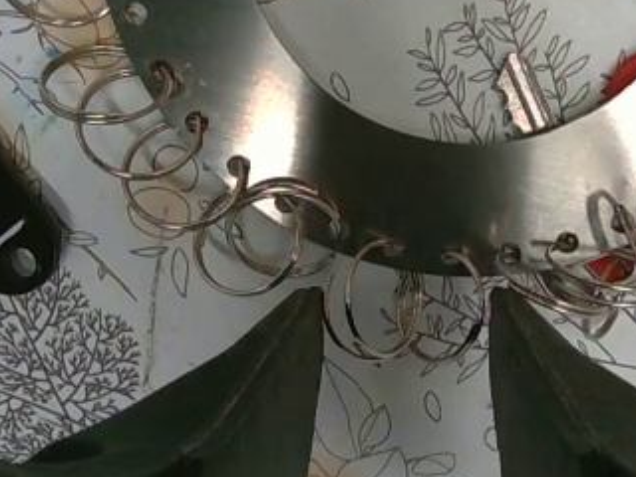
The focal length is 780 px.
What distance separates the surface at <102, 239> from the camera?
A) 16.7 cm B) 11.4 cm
A
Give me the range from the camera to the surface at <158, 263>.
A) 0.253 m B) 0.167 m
B
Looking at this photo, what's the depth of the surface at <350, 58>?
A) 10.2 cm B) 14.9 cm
B
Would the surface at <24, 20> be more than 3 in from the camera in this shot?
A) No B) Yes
B
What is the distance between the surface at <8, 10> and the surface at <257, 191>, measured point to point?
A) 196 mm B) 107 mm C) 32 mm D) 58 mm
D
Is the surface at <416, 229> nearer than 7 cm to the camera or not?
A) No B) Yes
A
